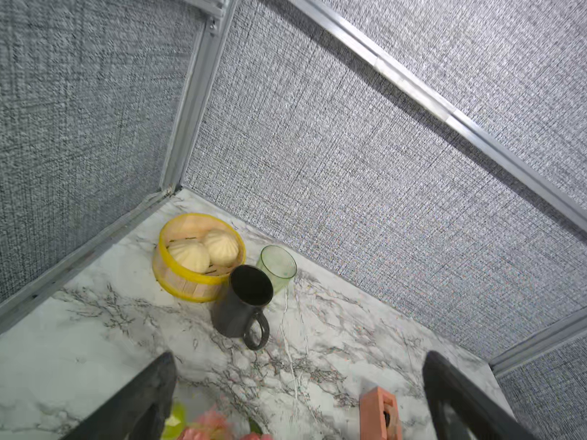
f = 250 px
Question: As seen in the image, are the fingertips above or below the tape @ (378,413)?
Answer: above

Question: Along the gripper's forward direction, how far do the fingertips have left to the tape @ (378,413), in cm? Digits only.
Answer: 17.7

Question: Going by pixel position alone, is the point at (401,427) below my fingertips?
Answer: yes

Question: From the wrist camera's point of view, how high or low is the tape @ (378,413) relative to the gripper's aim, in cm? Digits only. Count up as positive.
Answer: -37.3

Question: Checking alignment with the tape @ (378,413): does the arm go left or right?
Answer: right

